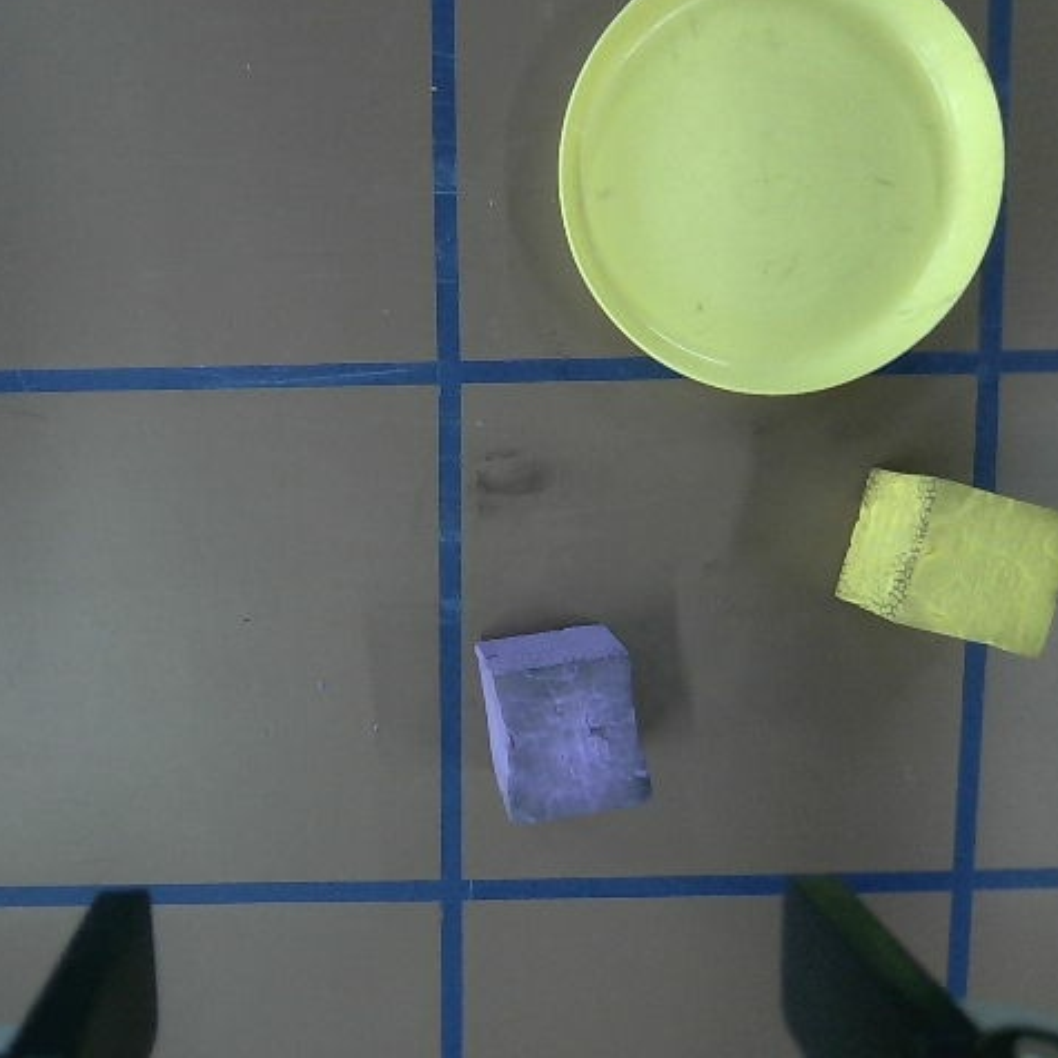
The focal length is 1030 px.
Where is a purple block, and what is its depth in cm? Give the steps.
Location: (569, 758)
Opposite edges: (548, 632), (579, 814)
Apparent size = √((579 - 548)² + (814 - 632)²) = 185 px
True size ≈ 7.6 cm
Depth = focal length · true size / apparent size = 1030 · 7.6 / 185 = 42.3 cm
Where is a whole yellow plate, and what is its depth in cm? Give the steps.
Location: (782, 165)
Opposite edges: (560, 191), (1001, 191)
Apparent size = 1001 - 560 = 441 px
True size ≈ 18.1 cm
Depth = focal length · true size / apparent size = 1030 · 18.1 / 441 = 42.3 cm
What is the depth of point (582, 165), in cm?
43.4
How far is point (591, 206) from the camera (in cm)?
43.7
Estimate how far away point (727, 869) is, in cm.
47.4
